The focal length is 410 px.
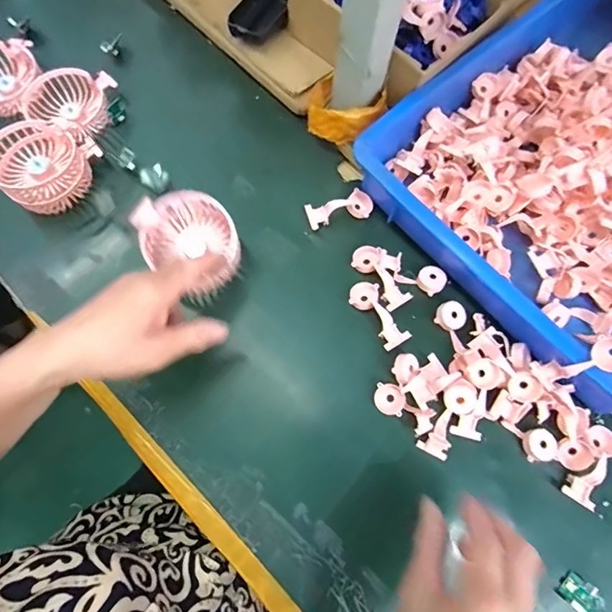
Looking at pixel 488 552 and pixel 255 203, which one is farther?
pixel 255 203

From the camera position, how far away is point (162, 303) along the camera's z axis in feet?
1.060

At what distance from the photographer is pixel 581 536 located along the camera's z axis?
0.375 metres

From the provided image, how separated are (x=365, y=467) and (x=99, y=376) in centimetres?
26.3

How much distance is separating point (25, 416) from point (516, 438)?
0.430 m

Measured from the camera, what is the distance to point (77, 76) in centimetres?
48.6

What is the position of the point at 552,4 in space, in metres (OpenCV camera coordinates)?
(0.285, -0.349, 0.477)

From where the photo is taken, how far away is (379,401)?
0.398m

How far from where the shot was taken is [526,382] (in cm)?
38.5

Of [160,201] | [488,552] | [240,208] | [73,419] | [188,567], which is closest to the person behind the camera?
[488,552]

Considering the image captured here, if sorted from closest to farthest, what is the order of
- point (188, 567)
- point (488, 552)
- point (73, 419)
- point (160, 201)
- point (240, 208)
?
1. point (488, 552)
2. point (188, 567)
3. point (160, 201)
4. point (240, 208)
5. point (73, 419)

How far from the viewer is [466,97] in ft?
1.563

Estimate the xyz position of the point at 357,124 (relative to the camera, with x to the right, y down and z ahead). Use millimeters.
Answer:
(55, -193, 438)

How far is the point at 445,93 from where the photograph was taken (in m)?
0.448

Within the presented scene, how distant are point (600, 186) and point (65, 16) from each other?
2.368 feet

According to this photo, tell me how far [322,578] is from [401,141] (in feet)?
1.441

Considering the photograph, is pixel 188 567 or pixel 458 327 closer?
pixel 188 567

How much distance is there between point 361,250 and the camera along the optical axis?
0.443 m

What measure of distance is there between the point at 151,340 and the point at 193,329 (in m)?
0.034

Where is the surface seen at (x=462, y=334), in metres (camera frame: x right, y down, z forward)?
(0.157, 0.029, 0.414)

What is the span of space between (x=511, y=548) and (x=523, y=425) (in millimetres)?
147

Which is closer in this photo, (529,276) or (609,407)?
(609,407)

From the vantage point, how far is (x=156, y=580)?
0.302 m
